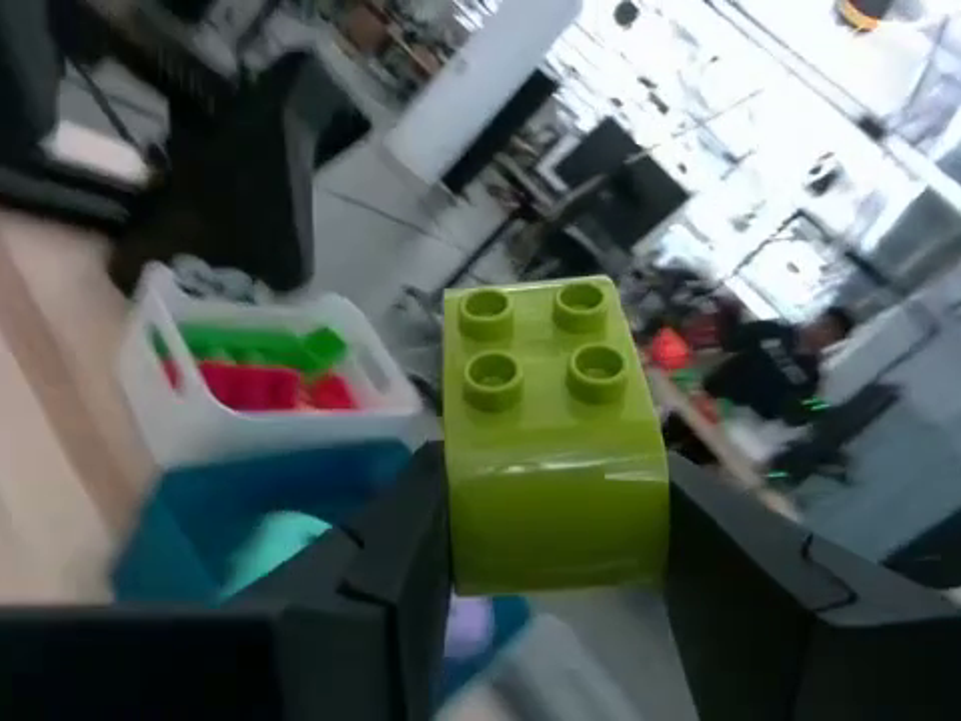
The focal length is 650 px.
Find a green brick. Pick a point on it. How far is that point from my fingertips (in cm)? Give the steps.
Where the fingertips would meet: at (556, 473), depth ≈ 10.9 cm
Green brick: at (553, 423), depth ≈ 9.6 cm
Ahead = object depth - fingertip depth = 9.6 - 10.9 = -1.3 cm
Right of the fingertips ≈ -0.2 cm
Down from the fingertips ≈ -1.0 cm
Distance = sqrt(ahead^2 + right^2 + down^2) = sqrt((-1.3)^2 + (-0.2)^2 + (-1.0)^2) = 1.7 cm
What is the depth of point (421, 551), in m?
0.072
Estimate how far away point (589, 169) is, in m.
3.342
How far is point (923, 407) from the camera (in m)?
3.821
